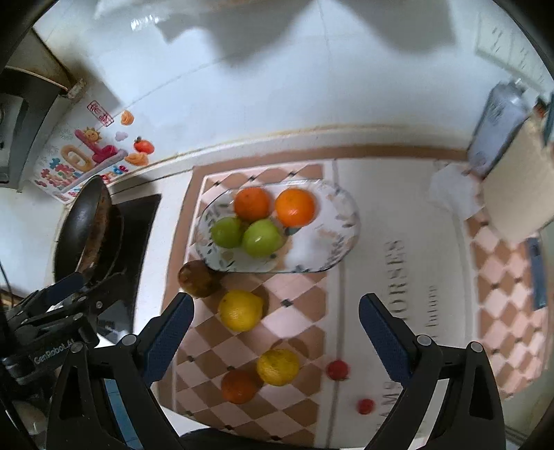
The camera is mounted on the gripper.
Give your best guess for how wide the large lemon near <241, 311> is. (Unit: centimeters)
6.5 cm
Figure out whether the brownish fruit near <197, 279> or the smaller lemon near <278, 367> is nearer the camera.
the smaller lemon
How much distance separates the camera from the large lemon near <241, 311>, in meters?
0.273 m
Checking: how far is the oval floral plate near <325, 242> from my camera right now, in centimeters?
32.6 cm
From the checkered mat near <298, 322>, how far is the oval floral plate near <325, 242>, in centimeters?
12.9 cm
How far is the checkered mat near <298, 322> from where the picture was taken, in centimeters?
30.0 cm
